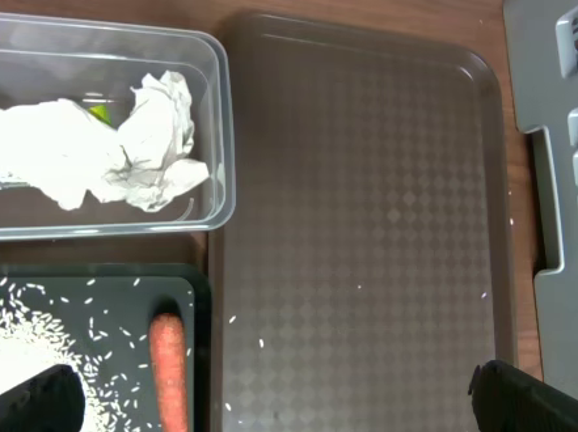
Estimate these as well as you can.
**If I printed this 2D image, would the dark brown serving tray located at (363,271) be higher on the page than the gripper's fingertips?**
Yes.

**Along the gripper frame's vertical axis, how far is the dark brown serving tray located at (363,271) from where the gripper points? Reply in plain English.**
It's 5.3 inches down.

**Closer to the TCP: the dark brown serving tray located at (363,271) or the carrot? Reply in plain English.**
The nearer one: the carrot.

